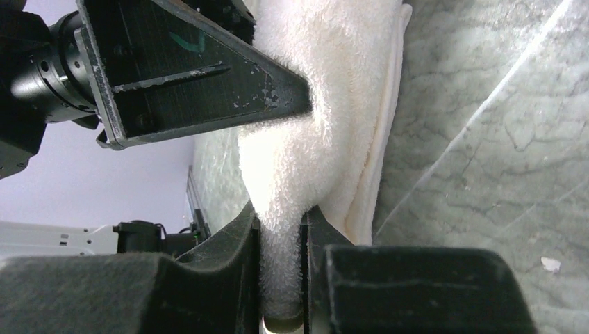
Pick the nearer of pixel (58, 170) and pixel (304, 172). pixel (304, 172)
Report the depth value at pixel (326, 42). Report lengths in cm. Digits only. 12.5
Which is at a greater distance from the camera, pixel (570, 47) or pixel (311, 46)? pixel (311, 46)
